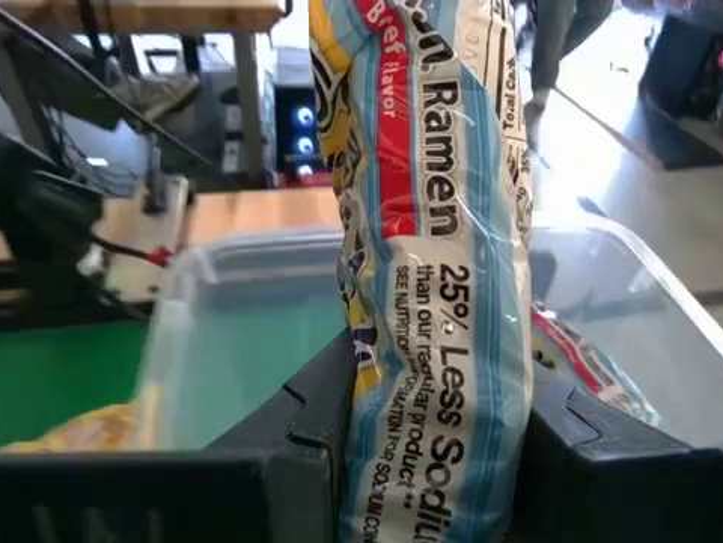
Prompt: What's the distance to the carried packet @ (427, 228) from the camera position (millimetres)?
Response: Estimated at 71 millimetres.

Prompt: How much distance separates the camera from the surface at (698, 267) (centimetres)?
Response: I'd estimate 183.1 centimetres.

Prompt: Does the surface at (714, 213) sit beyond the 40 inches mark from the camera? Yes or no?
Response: yes

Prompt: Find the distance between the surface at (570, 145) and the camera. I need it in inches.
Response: Roughly 102.2 inches.

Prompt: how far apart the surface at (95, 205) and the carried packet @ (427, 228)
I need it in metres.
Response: Straight line: 0.380 metres.

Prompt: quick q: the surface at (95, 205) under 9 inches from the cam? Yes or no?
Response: no

